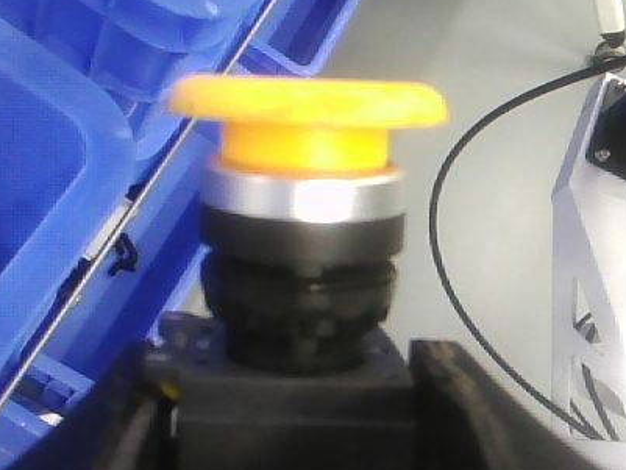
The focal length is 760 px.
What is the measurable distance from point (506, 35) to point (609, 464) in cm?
108.6

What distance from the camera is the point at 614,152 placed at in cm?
50.8

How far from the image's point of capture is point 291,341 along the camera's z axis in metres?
0.107

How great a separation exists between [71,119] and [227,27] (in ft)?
0.244

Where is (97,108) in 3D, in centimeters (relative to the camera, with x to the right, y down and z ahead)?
(-6.7, -3.9, 23.5)

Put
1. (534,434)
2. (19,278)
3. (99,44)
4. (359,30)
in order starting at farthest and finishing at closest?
1. (359,30)
2. (99,44)
3. (19,278)
4. (534,434)

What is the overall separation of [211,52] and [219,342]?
21.6 cm

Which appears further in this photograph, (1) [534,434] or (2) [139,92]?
(2) [139,92]

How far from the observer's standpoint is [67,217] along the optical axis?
0.721 ft

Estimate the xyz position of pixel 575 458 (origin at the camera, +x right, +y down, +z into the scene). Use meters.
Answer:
(0.029, 0.024, 0.086)

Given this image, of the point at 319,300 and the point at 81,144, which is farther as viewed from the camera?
the point at 81,144

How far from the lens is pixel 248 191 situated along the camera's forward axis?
98mm

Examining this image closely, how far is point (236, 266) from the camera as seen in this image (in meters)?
0.107

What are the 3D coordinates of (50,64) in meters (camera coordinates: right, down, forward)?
(-0.081, -0.053, 0.234)

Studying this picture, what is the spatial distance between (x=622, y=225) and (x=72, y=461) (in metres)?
0.477

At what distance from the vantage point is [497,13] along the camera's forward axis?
4.765 feet

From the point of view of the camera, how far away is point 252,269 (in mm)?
106

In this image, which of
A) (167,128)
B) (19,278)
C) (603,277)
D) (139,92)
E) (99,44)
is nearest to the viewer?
(19,278)

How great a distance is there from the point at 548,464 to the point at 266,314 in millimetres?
41

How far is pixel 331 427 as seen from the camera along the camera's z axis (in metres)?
0.106

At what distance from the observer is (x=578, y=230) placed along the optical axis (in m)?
0.504

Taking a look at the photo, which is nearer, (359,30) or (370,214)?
(370,214)

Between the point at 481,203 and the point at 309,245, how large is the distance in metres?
1.147
